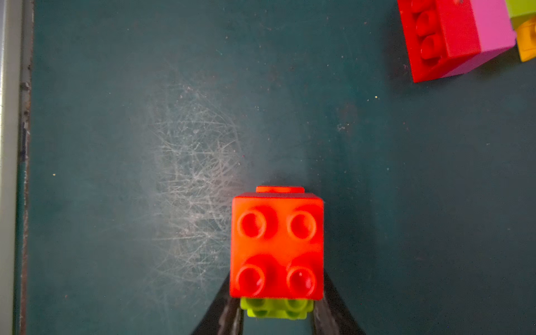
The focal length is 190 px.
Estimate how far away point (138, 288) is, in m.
0.144
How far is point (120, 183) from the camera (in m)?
0.149
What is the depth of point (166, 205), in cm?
14.7
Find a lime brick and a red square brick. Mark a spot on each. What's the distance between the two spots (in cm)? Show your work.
Lime brick: pixel (277, 310), depth: about 7.8 cm
Red square brick: pixel (277, 246), depth: about 7.0 cm
Gap in the image plane: about 2.8 cm
Depth gap = 7.8 - 7.0 = 0.8 cm
Total distance = sqrt(gap in the image plane^2 + depth gap^2) = sqrt(2.8^2 + 0.8^2) = 2.9 cm
